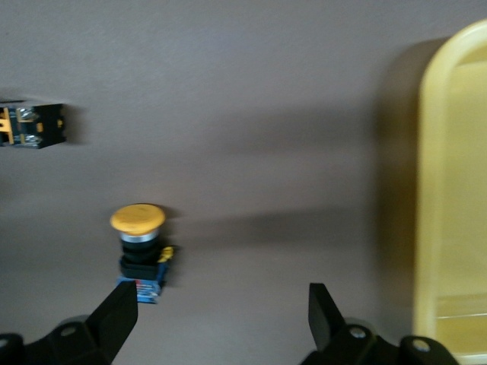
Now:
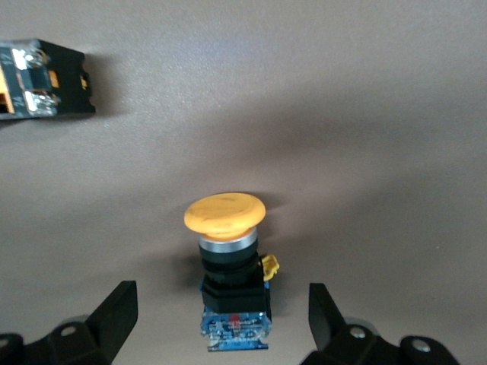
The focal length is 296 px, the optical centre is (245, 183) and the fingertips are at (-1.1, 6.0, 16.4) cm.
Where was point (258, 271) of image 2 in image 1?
[155, 256]
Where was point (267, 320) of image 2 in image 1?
[158, 286]
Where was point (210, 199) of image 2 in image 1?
[132, 207]
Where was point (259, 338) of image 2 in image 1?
[152, 296]
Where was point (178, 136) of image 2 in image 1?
[120, 161]
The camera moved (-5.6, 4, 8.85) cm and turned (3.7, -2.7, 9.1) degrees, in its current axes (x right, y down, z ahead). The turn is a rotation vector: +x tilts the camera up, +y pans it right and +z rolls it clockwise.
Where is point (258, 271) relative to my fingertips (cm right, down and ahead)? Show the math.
Same point in image 1: (155, 256)
Lens distortion: small
Corrected for the turn = (155, 256) rotated by (-3.7, 2.7, -9.1) degrees = (183, 288)
Disparity in x = 183 − 258 = -75 px
Pixels from centre = 183 − 245 = -62 px
Depth = (focal length × move right − pixels from centre × move ahead) ÷ disparity = (296 × (-5.6) − (-62) × 8.85) ÷ (-75) = (-1657.6 − (-548.7)) ÷ (-75) = -1108.9 ÷ (-75) = 14.8 cm
Right of the camera = (x − centre x) × depth ÷ focal length = (258 − 245) × 14.8 ÷ 296 = 0.7 cm
Down from the camera = (y − centre y) × depth ÷ focal length = (271 − 183) × 14.8 ÷ 296 = 4.4 cm
Offset = (right, down, depth) − fingertips = (0.7, 4.4, 14.8) − (-1.1, 6.0, 16.4) = (1.8, -1.6, -1.6) cm
Between the fingers? maybe
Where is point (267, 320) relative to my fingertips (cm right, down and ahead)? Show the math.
Same point in image 1: (158, 286)
Lens distortion: small
Corrected for the turn = (158, 286) rotated by (-3.7, 2.7, -9.1) degrees = (190, 318)
Disparity in x = 190 − 267 = -77 px
Pixels from centre = 190 − 245 = -55 px
Depth = (focal length × move right − pixels from centre × move ahead) ÷ disparity = (296 × (-5.6) − (-55) × 8.85) ÷ (-77) = (-1657.6 − (-486.75)) ÷ (-77) = -1170.85 ÷ (-77) = 15.2 cm
Right of the camera = (x − centre x) × depth ÷ focal length = (267 − 245) × 15.2 ÷ 296 = 1.1 cm
Down from the camera = (y − centre y) × depth ÷ focal length = (320 − 183) × 15.2 ÷ 296 = 7.0 cm
Offset = (right, down, depth) − fingertips = (1.1, 7.0, 15.2) − (-1.1, 6.0, 16.4) = (2.2, 1.0, -1.2) cm
Between the fingers? maybe
